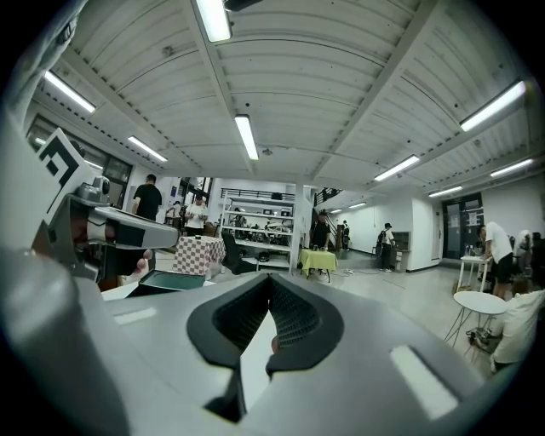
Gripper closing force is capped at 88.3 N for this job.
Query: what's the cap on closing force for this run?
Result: The closing force is capped at 88.3 N.
Query: The spot at (174, 278) vs the spot at pixel (195, 112), which is nearer the lens?
Result: spot at (174, 278)
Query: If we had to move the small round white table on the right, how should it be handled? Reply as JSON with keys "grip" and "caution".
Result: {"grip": "hold the tabletop rim on two opposite sides and lift evenly", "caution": "thin legs, so keep it level and don't drag it; people are close by"}
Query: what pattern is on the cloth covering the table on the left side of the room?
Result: red and white checks
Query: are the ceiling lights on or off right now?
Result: The ceiling lights are on.
